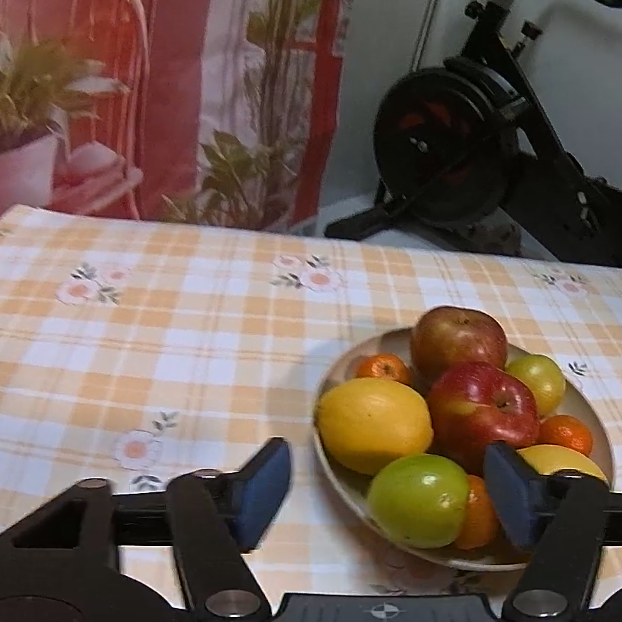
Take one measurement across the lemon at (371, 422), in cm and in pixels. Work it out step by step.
Actual span ≈ 6.1 cm
Edges: (322, 445), (423, 399)
Apparent span = √((423 - 322)² + (445 - 399)²) = 111 px
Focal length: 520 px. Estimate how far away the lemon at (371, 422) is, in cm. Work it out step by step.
Depth = focal length × actual span / apparent span = 520 × 6.1 / 111 = 28.6 cm
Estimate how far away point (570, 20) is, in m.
1.276
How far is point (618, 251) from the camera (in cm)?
121.5
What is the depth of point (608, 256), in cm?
123.6
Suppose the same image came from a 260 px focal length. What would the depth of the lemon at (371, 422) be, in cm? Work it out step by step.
Depth = focal length × actual span / apparent span = 260 × 6.1 / 111 = 14.3 cm
